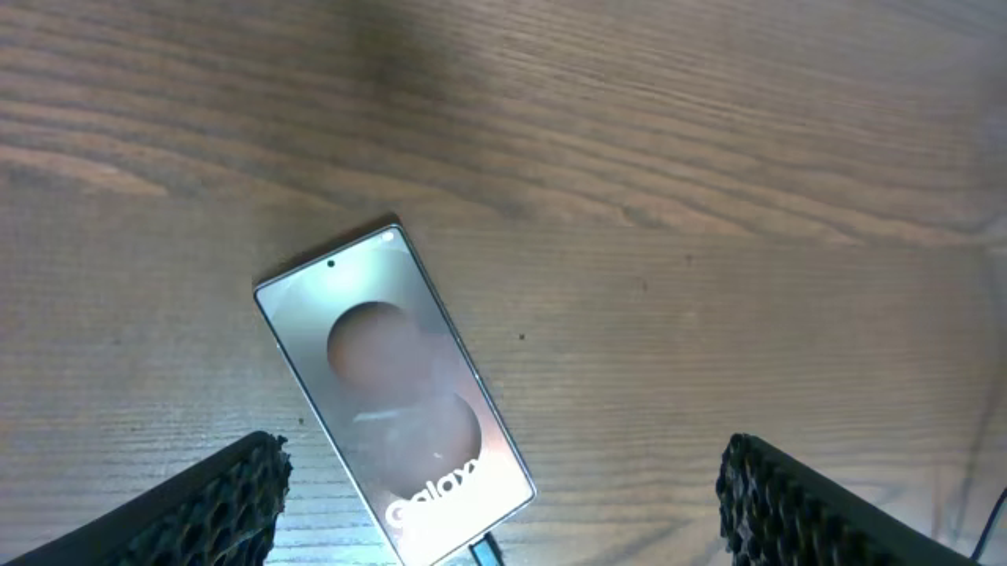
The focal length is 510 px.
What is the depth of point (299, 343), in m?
0.251
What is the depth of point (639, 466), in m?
0.308
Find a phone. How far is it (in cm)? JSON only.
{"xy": [368, 343], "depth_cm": 26.2}
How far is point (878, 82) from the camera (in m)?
0.404
